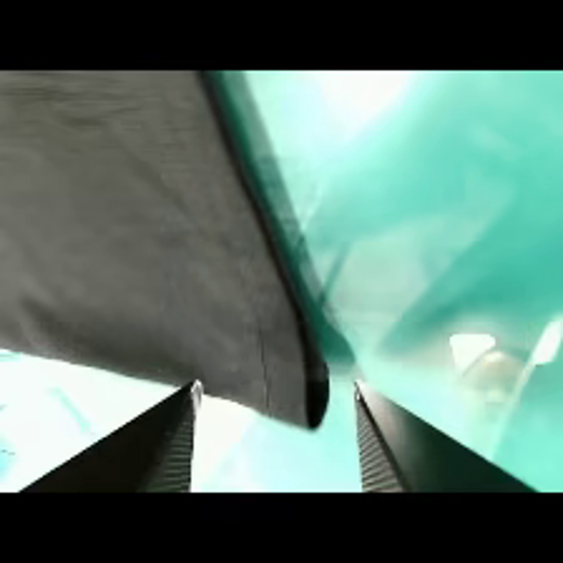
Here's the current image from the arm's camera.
Which is at less depth: the point at (114, 124) or the point at (420, 119)?
Answer:
point at (420, 119)
From this vantage point, how far off is the point at (302, 136)? Answer in millimetres. Leave out the unit.
Answer:
138
From where this photo was taken, how far away is the point at (184, 333)? Answer in millimetres. Leave out the unit.
Answer:
215
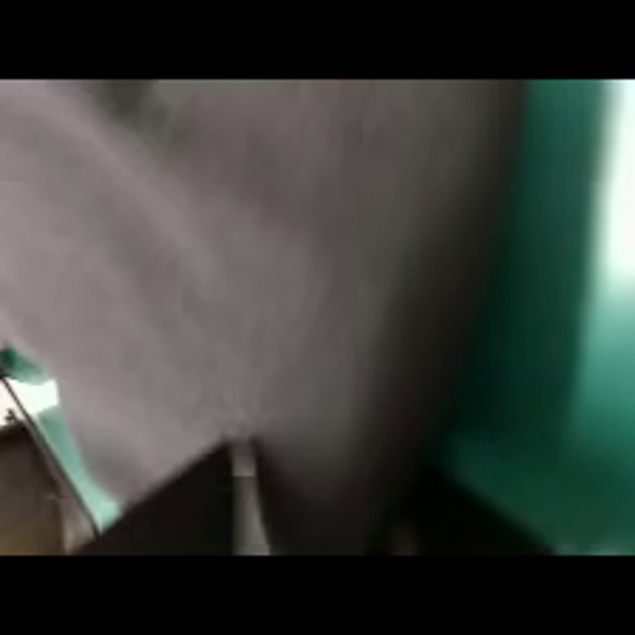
Which is at less depth: the point at (151, 531) or the point at (216, 486)?
Answer:
point at (151, 531)
From this vantage point, how far off is the point at (154, 503)? Answer in millimetres. Leave out the unit.
Answer:
121
From where this photo was taken, how far away is the point at (454, 508)? Answer in millimetres. Leave out the unit.
Answer:
123
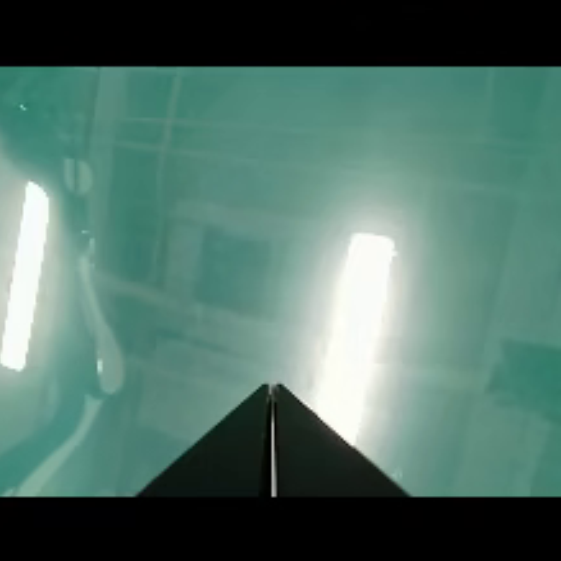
Which is at less depth: the point at (452, 175) or the point at (318, 441)?
Answer:
point at (318, 441)
From this vantage point, how far off is the point at (262, 449)? Answer in millimetres. Leave out the unit.
Answer:
122
From where this photo was taken, how far away is the point at (236, 477)? Answer in millimetres. Leave out the unit.
Answer:
109
